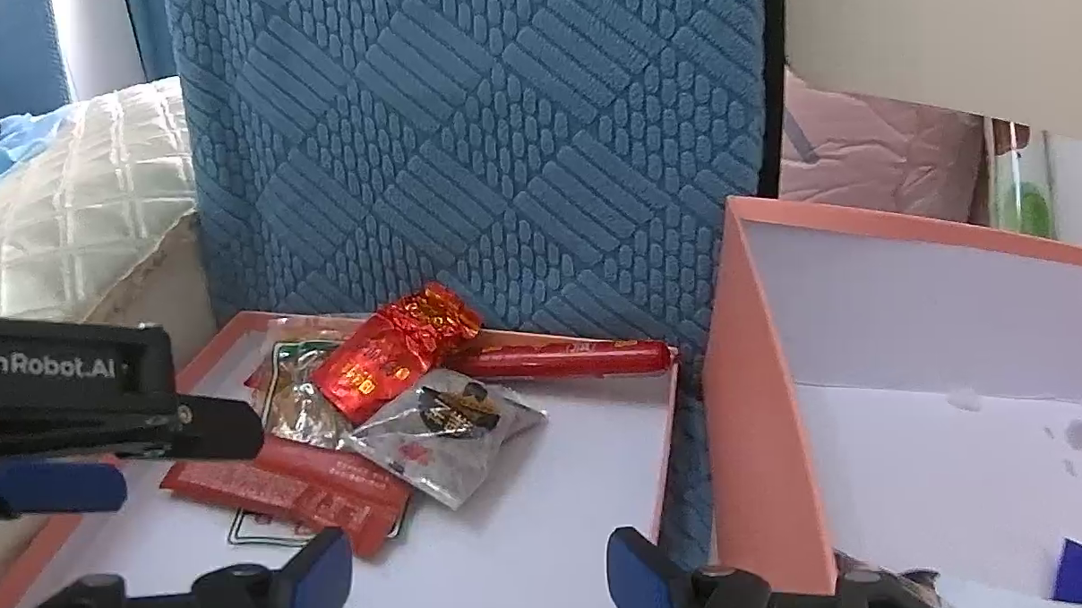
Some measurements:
[request] Checking: how far is the cream quilted cushion at (81, 214) from my camera right now in centimeters? Just the number.
[reply] 35.0
[request] Looking at this picture, how long is the red foil tea packet at (415, 330) in centimeters? Just the number.
[reply] 9.7
[request] Depth-wise, the red foil tea packet at (415, 330) or the small red packet at (305, 484): which comes first?
[reply] small red packet
[request] Give an estimate of the distance between the cream quilted cushion at (81, 214) and the dark crinkly wrapper at (440, 436). (Unit: centimeters) Just the number.
[reply] 26.1
